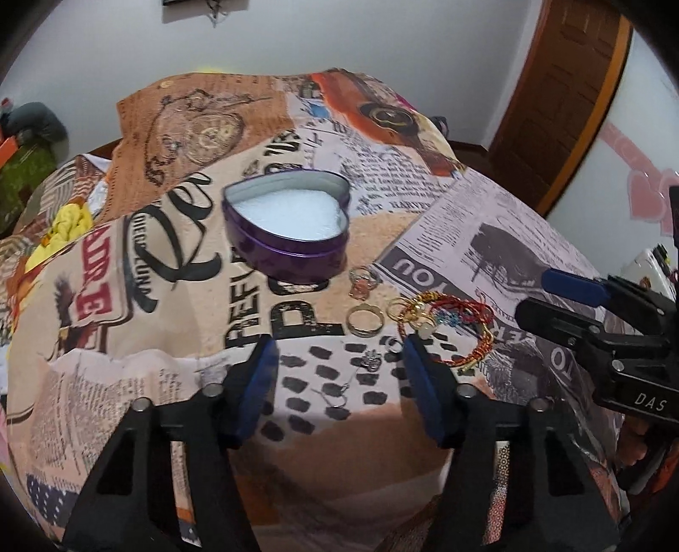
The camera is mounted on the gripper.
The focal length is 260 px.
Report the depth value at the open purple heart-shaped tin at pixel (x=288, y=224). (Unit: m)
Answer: 0.17 m
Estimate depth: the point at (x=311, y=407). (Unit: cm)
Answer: 11 cm
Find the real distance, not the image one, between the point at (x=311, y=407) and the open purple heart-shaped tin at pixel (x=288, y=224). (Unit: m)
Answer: 0.11 m
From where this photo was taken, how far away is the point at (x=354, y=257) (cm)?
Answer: 19 cm
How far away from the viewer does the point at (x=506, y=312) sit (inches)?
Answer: 7 in
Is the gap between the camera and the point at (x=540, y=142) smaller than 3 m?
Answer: yes
